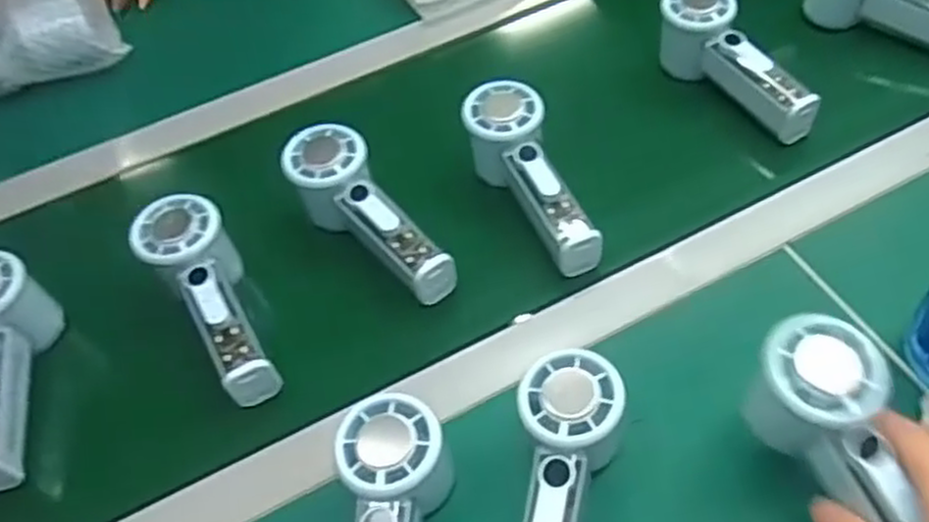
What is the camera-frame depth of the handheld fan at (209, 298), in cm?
52.5
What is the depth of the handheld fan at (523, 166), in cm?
56.4
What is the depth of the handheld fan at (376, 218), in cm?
54.8
